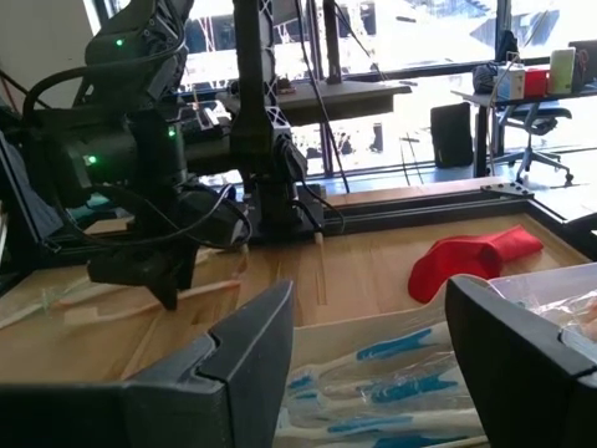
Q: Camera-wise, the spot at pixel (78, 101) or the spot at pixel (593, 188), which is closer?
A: the spot at pixel (78, 101)
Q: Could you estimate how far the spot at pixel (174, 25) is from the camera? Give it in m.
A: Somewhere near 0.396 m.
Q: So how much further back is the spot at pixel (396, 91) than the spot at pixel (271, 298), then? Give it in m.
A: About 0.956 m.
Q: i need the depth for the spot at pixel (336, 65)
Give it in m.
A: That's 1.414 m.
